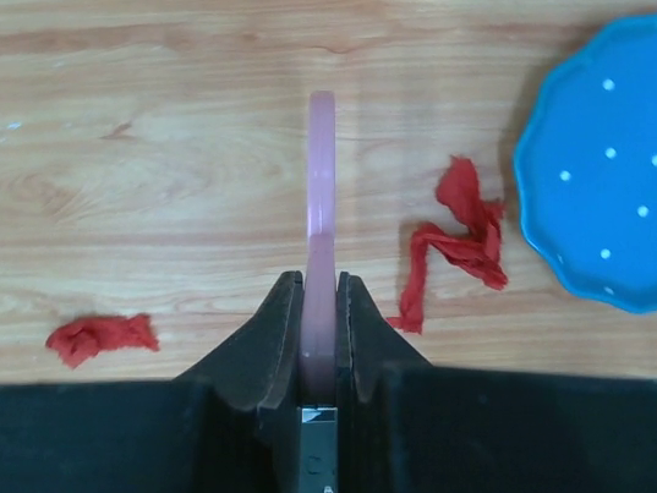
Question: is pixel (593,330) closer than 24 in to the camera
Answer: Yep.

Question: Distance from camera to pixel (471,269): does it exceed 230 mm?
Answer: Yep.

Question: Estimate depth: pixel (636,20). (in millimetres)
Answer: 318 mm.

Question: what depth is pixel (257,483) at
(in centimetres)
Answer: 6 cm.

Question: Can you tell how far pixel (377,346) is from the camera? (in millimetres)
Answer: 93 mm.

